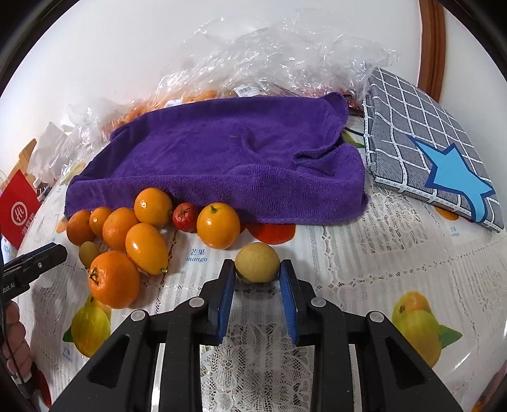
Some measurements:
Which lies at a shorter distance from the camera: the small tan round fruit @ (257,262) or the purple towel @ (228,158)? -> The small tan round fruit, I think.
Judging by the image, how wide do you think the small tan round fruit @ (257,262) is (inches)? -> It measures about 1.1 inches.
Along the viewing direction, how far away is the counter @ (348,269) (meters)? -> I'd say 0.122 meters.
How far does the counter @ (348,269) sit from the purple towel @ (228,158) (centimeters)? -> It's about 16.3 centimeters.
